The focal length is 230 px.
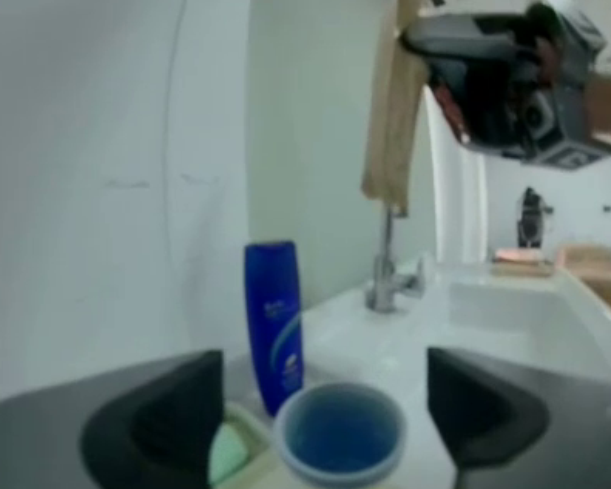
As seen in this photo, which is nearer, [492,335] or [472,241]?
[492,335]

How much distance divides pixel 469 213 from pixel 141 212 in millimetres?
2034

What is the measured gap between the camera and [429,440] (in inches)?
7.50

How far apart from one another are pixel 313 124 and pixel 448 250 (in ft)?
4.507

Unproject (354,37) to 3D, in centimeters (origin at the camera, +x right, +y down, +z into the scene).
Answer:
(17.7, -81.6, 71.3)

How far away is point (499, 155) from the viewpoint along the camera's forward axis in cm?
15.6

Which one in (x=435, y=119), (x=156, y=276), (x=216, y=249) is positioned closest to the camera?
(x=156, y=276)

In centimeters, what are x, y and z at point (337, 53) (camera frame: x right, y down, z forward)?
(9.6, -64.7, 64.2)

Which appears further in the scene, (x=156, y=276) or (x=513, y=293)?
(x=513, y=293)

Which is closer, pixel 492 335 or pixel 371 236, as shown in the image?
pixel 492 335

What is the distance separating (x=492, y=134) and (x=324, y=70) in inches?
25.61

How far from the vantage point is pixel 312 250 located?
0.594 m

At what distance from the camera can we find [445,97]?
0.481 feet

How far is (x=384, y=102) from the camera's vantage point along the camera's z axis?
134 millimetres

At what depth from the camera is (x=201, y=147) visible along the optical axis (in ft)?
0.773

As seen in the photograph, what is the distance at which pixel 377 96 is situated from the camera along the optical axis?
0.138m

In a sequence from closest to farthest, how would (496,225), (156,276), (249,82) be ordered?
(156,276)
(249,82)
(496,225)

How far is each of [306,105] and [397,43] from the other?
19.35 inches

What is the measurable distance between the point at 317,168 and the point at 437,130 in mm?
1320

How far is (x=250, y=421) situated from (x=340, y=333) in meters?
0.217

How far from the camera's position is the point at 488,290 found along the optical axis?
0.526 meters

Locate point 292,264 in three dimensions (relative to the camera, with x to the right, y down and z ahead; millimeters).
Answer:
(-12, 18, 206)

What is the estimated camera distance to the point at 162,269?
216 mm
